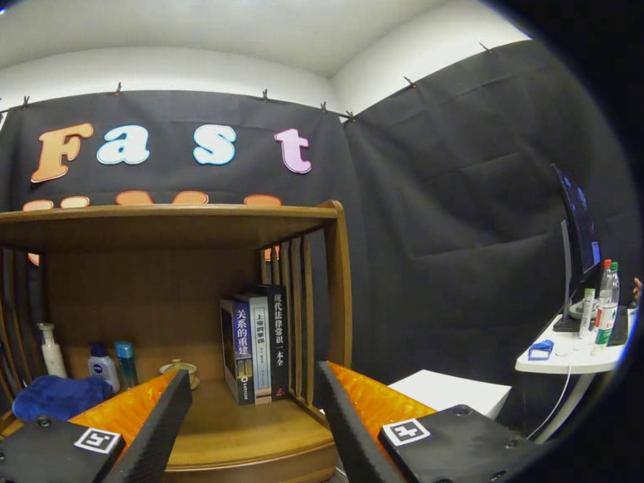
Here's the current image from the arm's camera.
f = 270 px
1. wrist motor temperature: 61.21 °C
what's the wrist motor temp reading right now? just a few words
61.21 °C
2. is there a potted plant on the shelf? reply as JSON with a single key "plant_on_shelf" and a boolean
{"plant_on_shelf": false}
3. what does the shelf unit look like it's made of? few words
Brown wood or wood-effect board
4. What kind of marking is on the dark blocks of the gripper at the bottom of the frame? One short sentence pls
Each block has a square black-and-white fiducial-style tag on it.
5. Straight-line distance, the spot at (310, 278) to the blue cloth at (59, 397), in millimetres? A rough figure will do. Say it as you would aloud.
Four hundred ninety millimetres.
